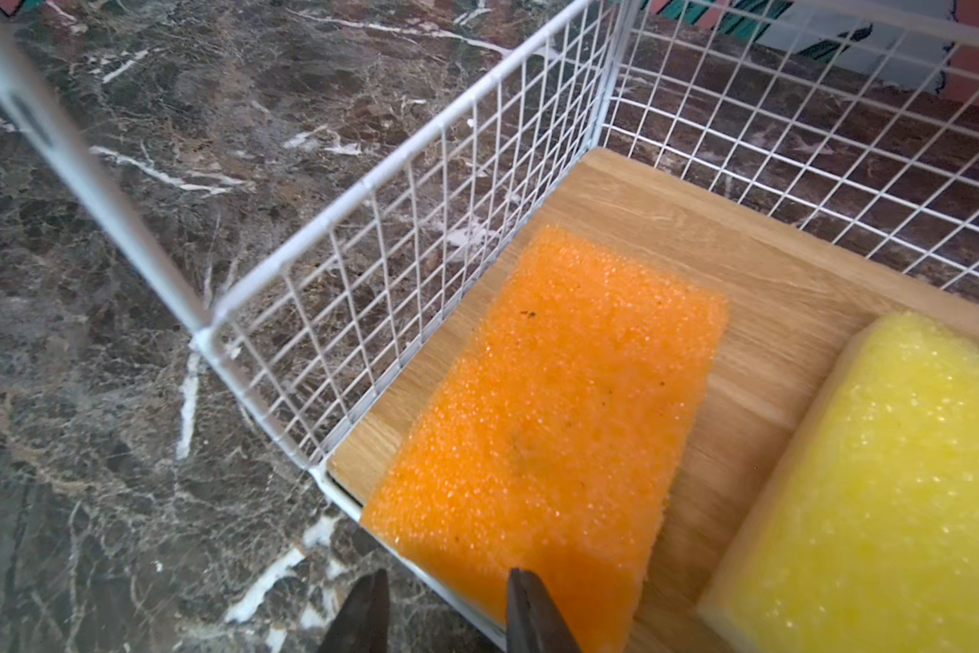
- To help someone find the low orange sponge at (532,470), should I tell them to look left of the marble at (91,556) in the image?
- No.
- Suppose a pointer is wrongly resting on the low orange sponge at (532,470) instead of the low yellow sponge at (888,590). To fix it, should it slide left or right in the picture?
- Right.
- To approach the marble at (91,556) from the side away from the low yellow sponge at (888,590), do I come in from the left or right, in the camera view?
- Left.
